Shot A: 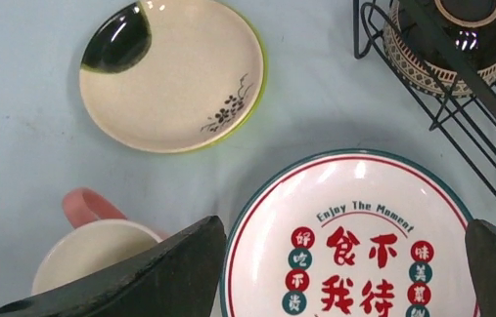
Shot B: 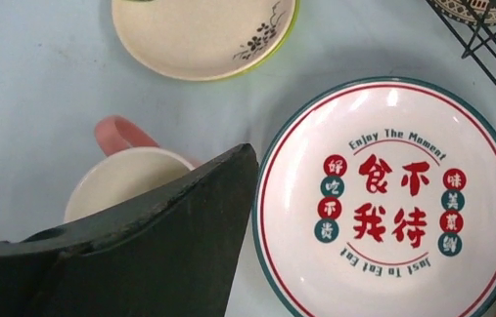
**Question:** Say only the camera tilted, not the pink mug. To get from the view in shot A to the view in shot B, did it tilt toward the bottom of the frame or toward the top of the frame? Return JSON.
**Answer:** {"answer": "toward the bottom of the frame"}

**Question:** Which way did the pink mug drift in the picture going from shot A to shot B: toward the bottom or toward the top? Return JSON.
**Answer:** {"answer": "toward the top"}

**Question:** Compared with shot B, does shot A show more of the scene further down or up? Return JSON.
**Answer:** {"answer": "up"}

